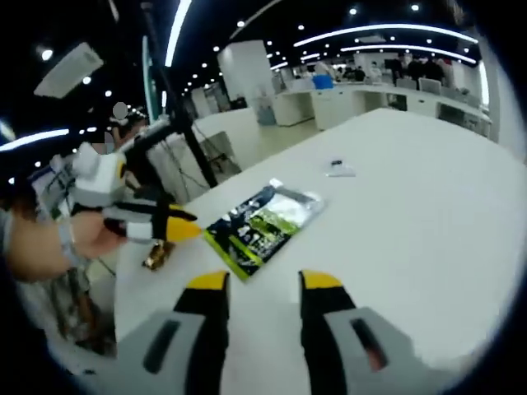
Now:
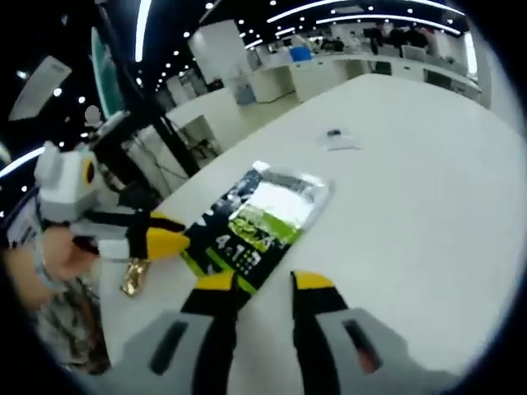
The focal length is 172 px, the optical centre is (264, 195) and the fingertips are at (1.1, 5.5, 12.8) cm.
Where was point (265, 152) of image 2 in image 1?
[279, 173]
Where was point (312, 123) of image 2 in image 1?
[322, 153]
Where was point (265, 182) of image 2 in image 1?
[279, 194]
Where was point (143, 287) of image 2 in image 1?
[166, 263]
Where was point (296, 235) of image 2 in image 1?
[295, 230]
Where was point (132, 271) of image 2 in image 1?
[158, 249]
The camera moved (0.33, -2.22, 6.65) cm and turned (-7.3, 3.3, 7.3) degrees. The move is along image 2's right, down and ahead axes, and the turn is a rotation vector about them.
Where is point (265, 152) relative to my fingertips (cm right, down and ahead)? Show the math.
Match in image 1: (279, 173)
Lens distortion: small
Without the rotation = (279, 173) rotated by (7.3, -3.3, -7.3) degrees = (265, 149)
Shift in y = 149 - 152 = -3 px, too small to triangulate
Estimated depth: about 26.6 cm
Right of the camera: about 0.1 cm
Down from the camera: about -6.8 cm
From the fingertips = (right, down, depth) - fingertips = (0.1, -6.8, 26.6) - (1.1, 5.5, 12.8) = (-1.0, -12.3, 13.8) cm
Is that point where the fingertips would close? no
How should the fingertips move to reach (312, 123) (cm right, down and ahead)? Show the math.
Match in image 1: (322, 153)
Lens distortion: small
Without the rotation = (322, 153) rotated by (7.3, -3.3, -7.3) degrees = (306, 123)
Shift in x = 306 - 312 = -6 px, too small to triangulate
Estimated depth: about 28.7 cm
Right of the camera: about 8.7 cm
Down from the camera: about -13.2 cm
From the fingertips = (right, down, depth) - fingertips = (8.7, -13.2, 28.7) - (1.1, 5.5, 12.8) = (7.6, -18.7, 15.9) cm
Is that point where the fingertips would close? no
